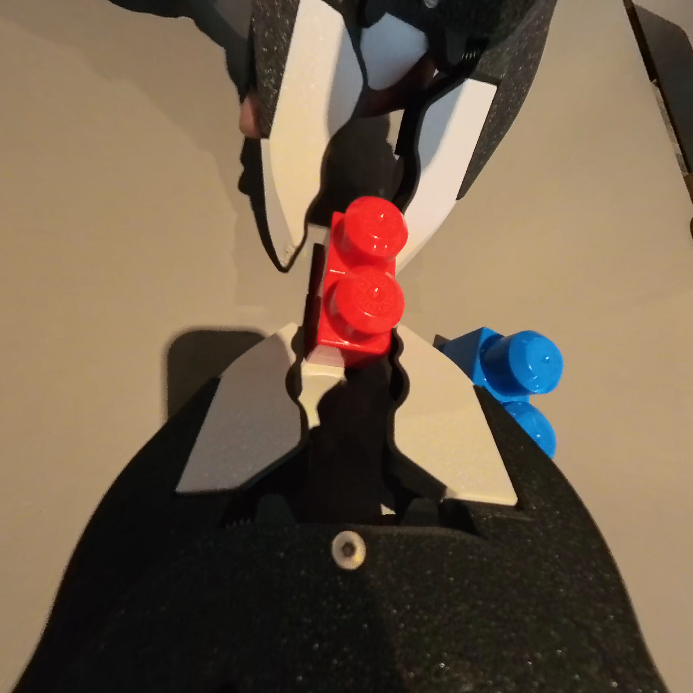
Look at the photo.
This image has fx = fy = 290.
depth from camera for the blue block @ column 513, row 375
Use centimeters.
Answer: Approx. 11.4cm
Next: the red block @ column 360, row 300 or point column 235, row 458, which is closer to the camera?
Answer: Point column 235, row 458
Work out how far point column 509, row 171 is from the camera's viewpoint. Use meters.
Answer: Approx. 0.228m
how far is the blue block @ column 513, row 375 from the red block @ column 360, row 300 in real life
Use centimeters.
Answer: Approx. 6.8cm
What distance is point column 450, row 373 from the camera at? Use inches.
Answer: Approx. 3.7in
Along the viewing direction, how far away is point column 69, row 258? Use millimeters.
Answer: Approx. 133mm
